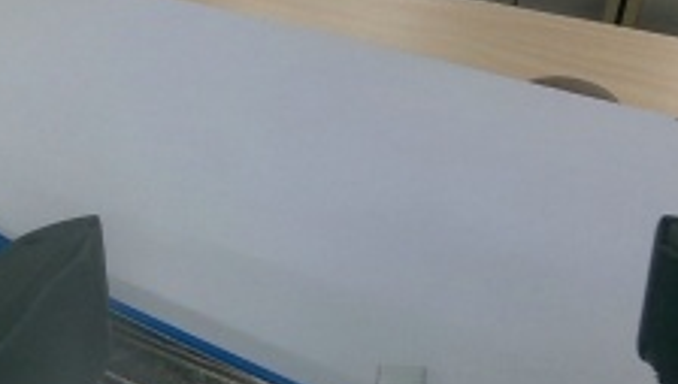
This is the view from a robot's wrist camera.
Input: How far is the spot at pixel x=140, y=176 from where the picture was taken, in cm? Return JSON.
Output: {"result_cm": 25.7}
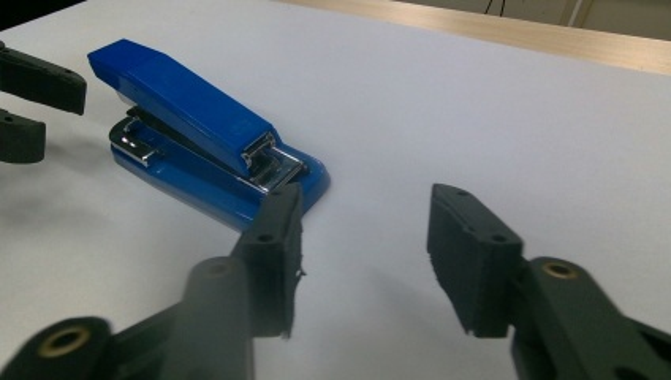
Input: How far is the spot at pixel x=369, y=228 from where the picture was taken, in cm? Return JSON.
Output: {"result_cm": 15.5}
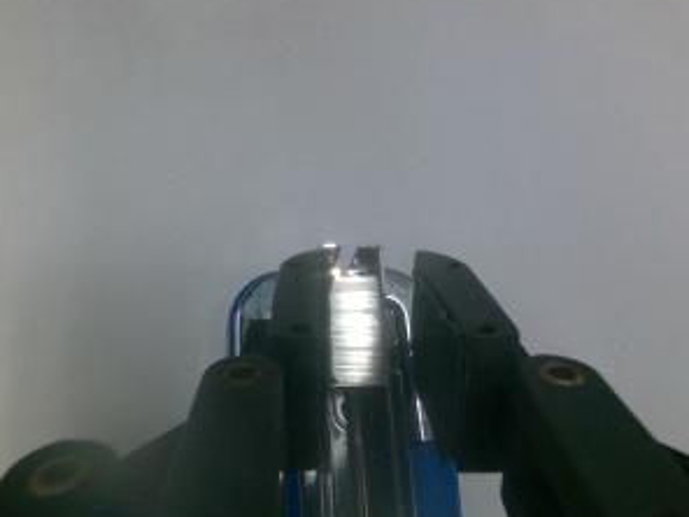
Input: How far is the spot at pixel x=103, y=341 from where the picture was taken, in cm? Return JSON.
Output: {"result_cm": 13.9}
